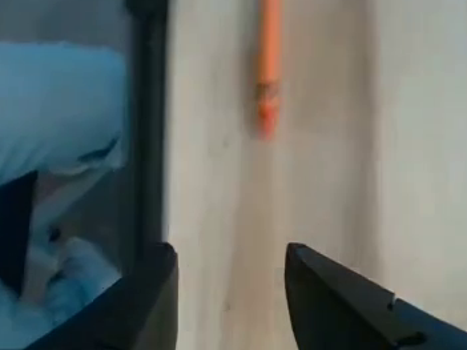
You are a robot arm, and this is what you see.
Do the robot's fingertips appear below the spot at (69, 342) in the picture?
No.
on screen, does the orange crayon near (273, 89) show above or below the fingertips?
Above.
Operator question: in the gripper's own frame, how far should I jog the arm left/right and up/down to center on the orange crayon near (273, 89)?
2.3 centimeters to the right / 2.9 centimeters up.
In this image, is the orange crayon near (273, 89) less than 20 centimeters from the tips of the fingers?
Yes.
